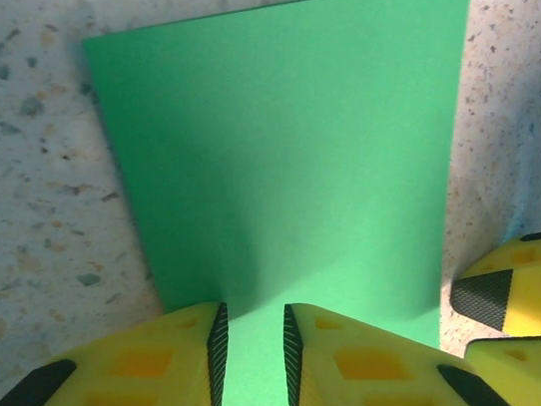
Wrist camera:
Query: In the gripper's own coordinates, how far up or down is the green sheet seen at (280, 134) from its approach axis?
Result: 40 mm up
Query: How far does the TCP still need to travel forward to reach the level of the green sheet?
Result: 19 mm
